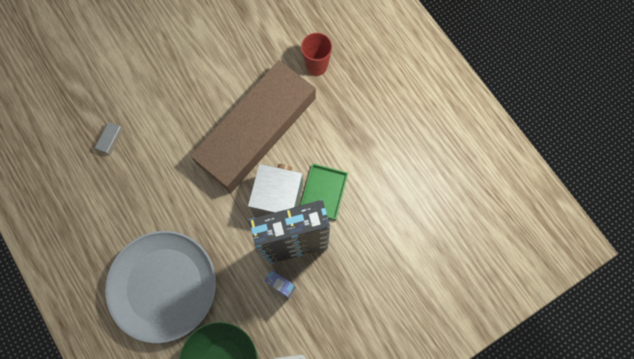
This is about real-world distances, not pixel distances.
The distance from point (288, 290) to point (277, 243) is 14.9 cm.
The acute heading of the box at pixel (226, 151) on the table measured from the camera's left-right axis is 50 deg.
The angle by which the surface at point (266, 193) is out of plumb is 90 deg.
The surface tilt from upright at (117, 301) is 55 deg.
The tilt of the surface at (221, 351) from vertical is 90 deg.
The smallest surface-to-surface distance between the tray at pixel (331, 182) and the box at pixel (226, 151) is 8.3 cm.
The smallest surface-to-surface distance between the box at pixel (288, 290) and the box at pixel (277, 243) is 1.8 cm.
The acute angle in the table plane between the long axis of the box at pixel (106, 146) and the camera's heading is 23 deg.
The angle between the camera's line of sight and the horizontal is 75 deg.
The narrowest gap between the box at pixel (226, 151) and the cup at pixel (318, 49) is 2.8 cm.
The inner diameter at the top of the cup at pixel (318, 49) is 5.4 cm.
